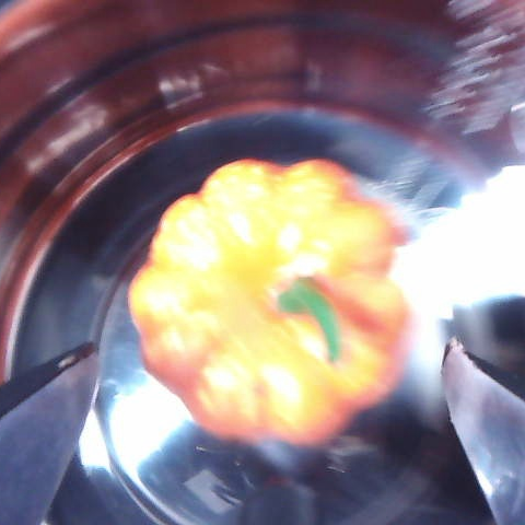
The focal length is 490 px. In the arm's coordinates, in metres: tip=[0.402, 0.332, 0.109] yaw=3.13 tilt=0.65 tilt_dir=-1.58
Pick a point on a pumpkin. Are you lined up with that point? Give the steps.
Pumpkin: pixel (273, 299)
Spot straight below the gripper: (271, 356)
Gap right in the image ≈ 0.001 m
Gap up in the image ≈ 0.014 m
Image right, in the arm's axes = (cos(yaw), sin(yaw)) = (cos(3.13), sin(3.13)) = (-1.000, 0.012)
Image up, in the arm's axes = (-sin(yaw), cos(yaw)) = (-0.012, -1.000)
Move = gap right · image right + gap up · image up = 0.001 · (-1.000, 0.012) + 0.014 · (-0.012, -1.000) = (-0.001, -0.014) m
Target = tip + move = (0.402, 0.332) + (-0.001, -0.014) = (0.401, 0.318) m
Length of the move = √((-0.001)² + (-0.014)²) = 0.014 m
Lined up (within 0.02 m)? 0.014 < 0.02, so yes
